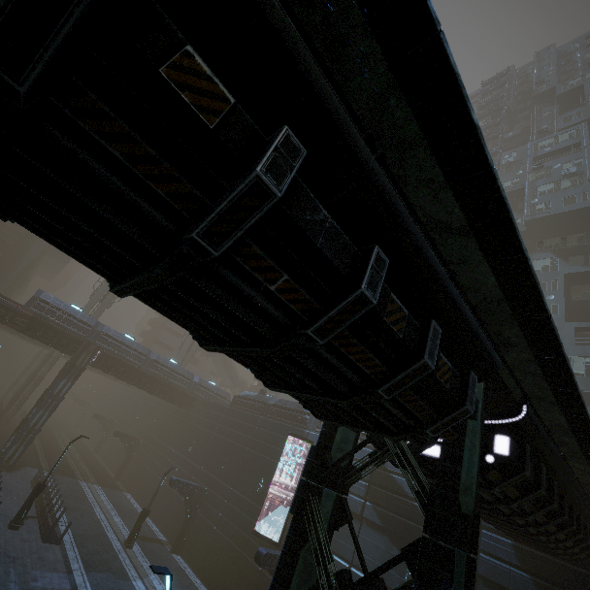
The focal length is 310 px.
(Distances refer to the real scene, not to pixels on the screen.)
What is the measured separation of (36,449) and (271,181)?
4882cm

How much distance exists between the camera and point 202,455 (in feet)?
101

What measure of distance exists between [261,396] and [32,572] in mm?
18856

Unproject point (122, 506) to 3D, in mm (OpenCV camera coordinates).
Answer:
(-16936, 20757, 30343)

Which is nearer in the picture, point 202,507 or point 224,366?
point 202,507

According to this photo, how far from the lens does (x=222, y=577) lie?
21.5m

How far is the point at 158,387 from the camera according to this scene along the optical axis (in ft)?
114

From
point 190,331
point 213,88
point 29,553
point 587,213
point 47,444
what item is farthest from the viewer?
point 47,444

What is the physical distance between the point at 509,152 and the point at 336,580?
54715 mm

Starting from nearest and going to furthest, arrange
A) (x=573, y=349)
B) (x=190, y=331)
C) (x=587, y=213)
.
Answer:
1. (x=190, y=331)
2. (x=573, y=349)
3. (x=587, y=213)

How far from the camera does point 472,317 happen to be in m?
4.22

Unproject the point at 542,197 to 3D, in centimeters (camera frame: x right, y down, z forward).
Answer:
(2870, -1126, 3607)

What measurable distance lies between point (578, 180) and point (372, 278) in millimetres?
45952

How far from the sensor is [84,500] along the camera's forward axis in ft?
90.7

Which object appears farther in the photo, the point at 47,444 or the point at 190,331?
the point at 47,444

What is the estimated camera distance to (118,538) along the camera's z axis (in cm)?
2339

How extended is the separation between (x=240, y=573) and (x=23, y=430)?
72.5 feet

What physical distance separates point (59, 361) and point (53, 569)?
73.6m

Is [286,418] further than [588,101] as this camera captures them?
No

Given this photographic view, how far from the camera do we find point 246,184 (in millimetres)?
2093

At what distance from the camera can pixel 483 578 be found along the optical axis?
13448 millimetres

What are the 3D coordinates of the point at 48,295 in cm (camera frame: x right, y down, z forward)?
(-2301, 7, 2889)

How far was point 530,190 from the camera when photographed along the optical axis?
37.8 metres
